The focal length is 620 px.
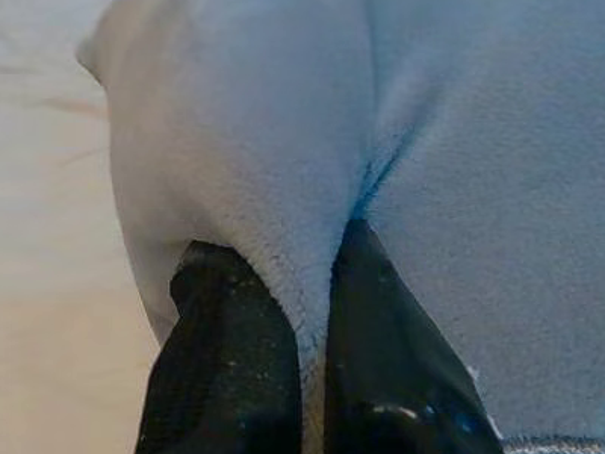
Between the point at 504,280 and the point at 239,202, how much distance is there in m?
0.045

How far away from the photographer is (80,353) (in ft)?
1.205

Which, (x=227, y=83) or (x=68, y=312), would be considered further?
(x=68, y=312)

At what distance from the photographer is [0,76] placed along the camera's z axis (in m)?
0.646

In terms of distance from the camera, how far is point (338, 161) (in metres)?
0.084

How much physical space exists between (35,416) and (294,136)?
1.036 feet

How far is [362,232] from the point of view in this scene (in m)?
0.079

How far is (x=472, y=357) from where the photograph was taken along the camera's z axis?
0.295 ft

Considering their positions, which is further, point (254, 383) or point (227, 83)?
point (227, 83)

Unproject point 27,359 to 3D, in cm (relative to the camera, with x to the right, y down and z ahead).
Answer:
(-16.8, 8.1, 36.3)

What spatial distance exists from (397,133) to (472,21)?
0.031 metres

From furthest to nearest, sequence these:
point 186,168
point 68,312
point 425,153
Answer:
1. point 68,312
2. point 425,153
3. point 186,168

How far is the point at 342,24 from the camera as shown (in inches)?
4.08

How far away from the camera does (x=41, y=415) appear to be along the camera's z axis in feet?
1.100

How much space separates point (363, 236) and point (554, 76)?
0.057m

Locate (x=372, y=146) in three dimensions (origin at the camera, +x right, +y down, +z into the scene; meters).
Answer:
(0.011, -0.012, 0.097)

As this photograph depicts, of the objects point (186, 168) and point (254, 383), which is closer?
point (254, 383)

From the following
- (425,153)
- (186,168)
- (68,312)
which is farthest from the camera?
(68,312)

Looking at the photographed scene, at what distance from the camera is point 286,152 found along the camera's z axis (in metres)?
0.079

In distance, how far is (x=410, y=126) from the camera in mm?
103

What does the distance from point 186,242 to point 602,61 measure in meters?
0.081

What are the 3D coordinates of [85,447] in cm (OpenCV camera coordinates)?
(-11.6, 11.7, 32.1)
